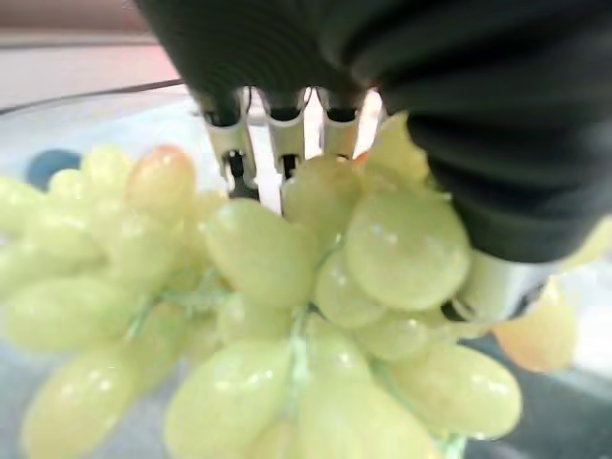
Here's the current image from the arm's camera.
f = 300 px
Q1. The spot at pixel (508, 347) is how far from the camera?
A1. It's about 9.9 cm away.

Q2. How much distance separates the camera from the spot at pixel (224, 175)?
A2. Roughly 12.0 cm from the viewpoint.

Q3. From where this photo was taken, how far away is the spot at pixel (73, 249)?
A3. It's roughly 9.4 cm from the lens.

